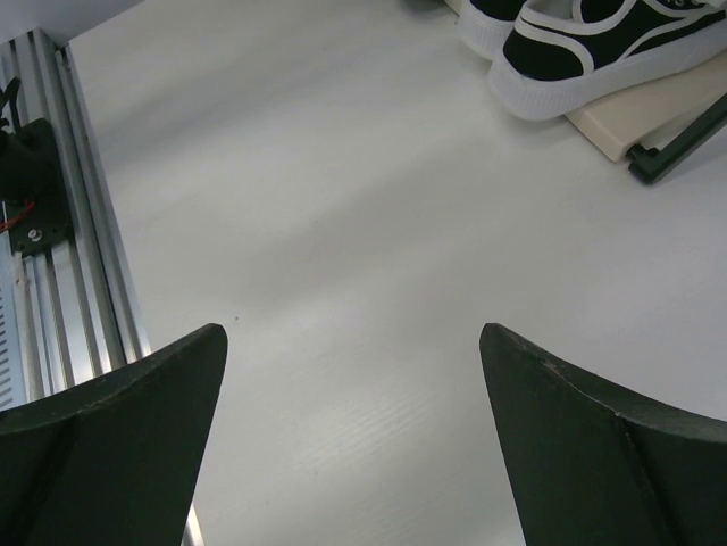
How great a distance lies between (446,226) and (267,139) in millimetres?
227

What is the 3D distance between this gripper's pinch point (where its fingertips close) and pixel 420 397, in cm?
22.5

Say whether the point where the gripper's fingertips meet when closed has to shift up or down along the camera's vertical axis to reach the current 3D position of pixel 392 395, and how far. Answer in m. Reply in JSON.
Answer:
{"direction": "down", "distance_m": 0.075}

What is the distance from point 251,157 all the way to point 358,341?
0.243 meters

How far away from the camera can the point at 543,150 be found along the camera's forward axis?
417mm

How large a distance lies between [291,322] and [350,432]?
0.110 metres

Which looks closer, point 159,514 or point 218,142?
point 159,514

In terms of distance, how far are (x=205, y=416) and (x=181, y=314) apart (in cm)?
32.6

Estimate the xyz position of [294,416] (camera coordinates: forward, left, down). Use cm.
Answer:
(36.8, 5.7, 11.6)

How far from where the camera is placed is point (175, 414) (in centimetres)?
10.8

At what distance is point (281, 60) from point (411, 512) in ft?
1.642

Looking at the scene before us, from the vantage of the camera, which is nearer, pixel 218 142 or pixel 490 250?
pixel 490 250

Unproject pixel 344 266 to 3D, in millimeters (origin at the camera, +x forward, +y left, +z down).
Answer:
(412, 17, -9)

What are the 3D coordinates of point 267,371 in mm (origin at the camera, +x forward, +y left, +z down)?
(388, 84, 82)

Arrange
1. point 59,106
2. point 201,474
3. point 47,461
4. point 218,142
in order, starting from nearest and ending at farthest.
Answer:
point 47,461
point 201,474
point 218,142
point 59,106

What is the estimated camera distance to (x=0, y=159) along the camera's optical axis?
0.467m

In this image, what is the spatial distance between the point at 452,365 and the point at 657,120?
27.3cm

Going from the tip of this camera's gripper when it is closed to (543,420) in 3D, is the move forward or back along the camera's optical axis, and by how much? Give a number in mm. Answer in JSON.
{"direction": "back", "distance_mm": 49}

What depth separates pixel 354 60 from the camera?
0.510 meters

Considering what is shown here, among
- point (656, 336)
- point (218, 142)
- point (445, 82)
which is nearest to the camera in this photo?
point (656, 336)

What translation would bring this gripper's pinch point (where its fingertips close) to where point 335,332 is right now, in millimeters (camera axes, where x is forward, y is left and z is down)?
(240, 21, 29)

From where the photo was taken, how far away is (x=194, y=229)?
0.463 metres

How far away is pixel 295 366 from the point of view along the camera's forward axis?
0.385m

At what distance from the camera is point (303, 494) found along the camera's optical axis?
1.128ft

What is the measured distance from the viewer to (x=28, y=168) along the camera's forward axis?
49.4 centimetres

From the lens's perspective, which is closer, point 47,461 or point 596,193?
point 47,461

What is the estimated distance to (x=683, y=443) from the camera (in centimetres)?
5.8
